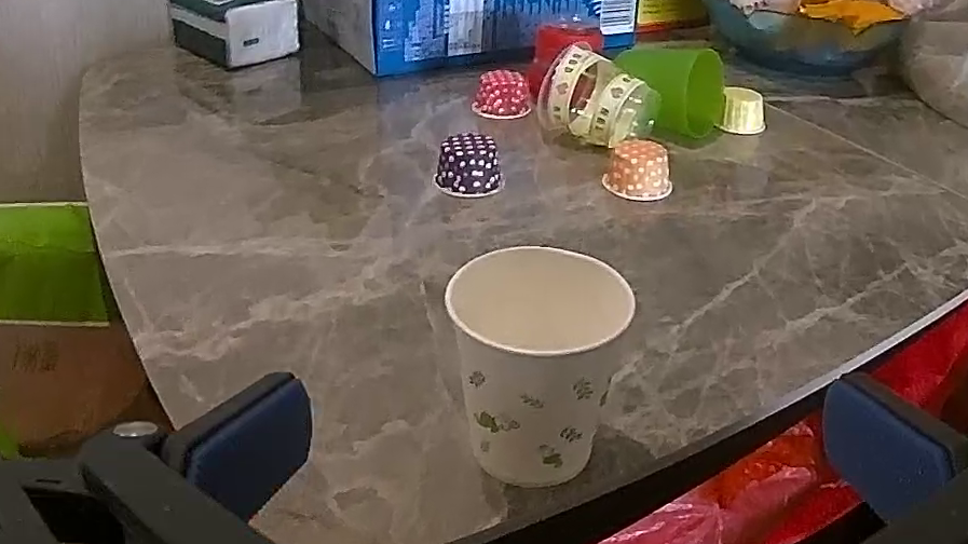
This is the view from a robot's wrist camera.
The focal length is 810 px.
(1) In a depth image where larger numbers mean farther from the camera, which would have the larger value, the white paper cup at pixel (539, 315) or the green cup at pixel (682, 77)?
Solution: The green cup
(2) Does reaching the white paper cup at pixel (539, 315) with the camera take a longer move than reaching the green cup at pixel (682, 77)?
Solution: No
